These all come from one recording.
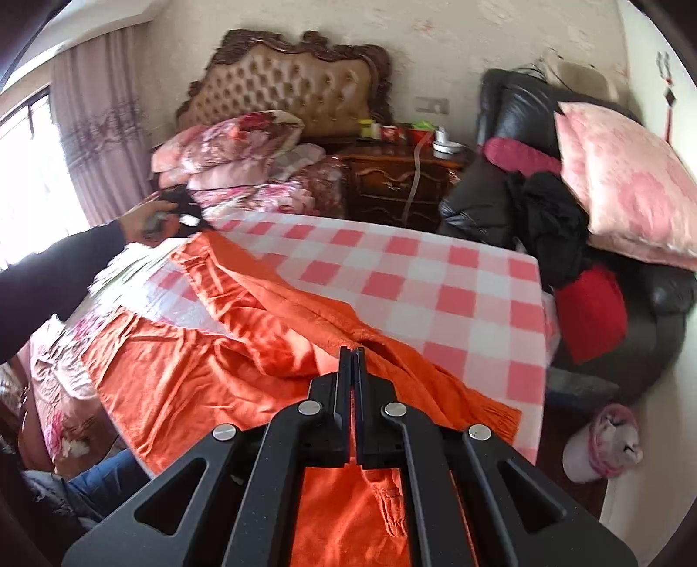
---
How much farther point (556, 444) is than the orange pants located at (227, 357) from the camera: eleven inches.
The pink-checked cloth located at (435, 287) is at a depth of sixteen inches.
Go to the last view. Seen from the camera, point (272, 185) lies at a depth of forty-eight inches.
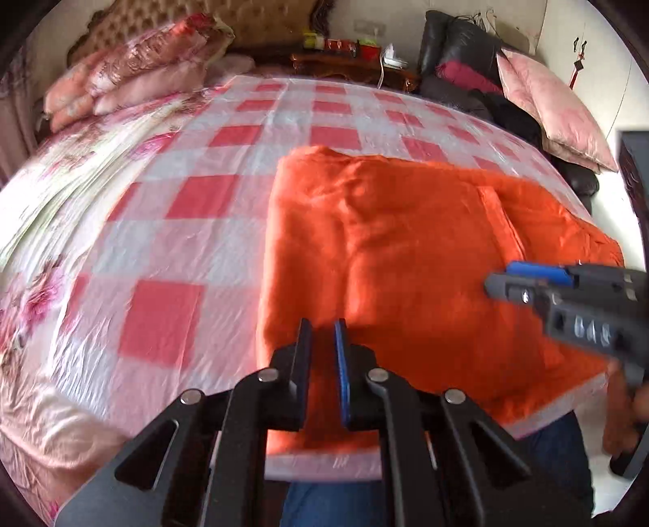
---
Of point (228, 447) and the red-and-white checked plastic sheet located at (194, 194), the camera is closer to point (228, 447).
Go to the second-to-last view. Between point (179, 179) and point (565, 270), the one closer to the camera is point (565, 270).
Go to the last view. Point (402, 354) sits five inches from the camera.
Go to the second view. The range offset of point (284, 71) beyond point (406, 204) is thirty inches.
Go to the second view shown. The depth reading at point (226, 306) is six inches.
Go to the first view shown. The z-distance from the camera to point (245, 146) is forty-four inches.
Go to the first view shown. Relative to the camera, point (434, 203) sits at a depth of forty-two inches.
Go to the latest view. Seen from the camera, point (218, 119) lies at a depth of twelve inches.
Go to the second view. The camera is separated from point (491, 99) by twenty-four inches.
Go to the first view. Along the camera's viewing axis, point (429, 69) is thirty-nine inches out.
